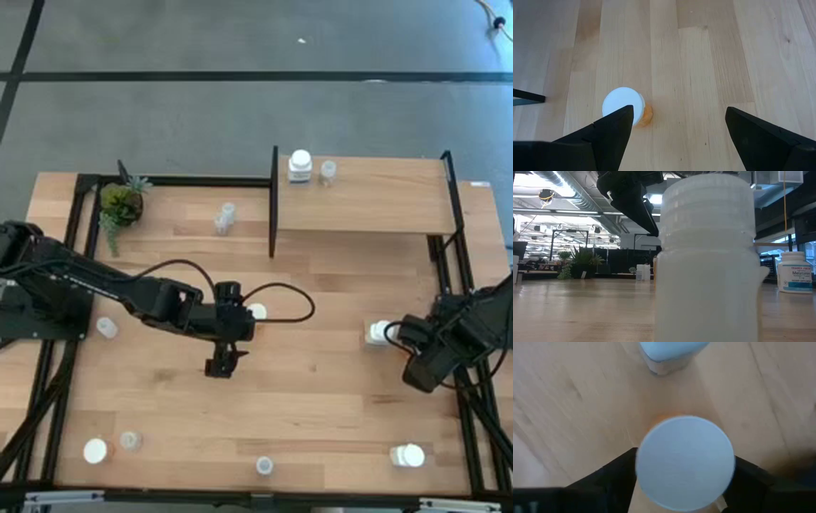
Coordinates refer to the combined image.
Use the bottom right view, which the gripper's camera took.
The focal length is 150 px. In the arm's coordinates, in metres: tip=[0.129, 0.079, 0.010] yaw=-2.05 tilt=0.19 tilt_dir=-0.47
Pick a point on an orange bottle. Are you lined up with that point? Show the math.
Orange bottle: at (685, 462)
Where the gripper would land: (678, 452)
Gap right in the image ≈ 0.001 m
Gap up in the image ≈ 0.007 m (measured in the arm's xy plane; from this camera angle, the point appears below the landing spot)
Image right, in the arm's axes = (cos(yaw), sin(yaw)) = (cos(-2.05), sin(-2.05)) = (-0.461, -0.887)
Image up, in the arm's axes = (-sin(yaw), cos(yaw)) = (0.887, -0.461)
Move = gap right * image right + gap up * image up = 0.001 * (-0.461, -0.887) + 0.007 * (0.887, -0.461) = (0.006, -0.004) m
New position = tip + move = (0.129, 0.079) + (0.006, -0.004) = (0.135, 0.075) m
Distance to move = sqrt(0.006^2 + (-0.004)^2) = 0.007 m
Lined up (within 0.02 m)? 0.007 < 0.02, so yes
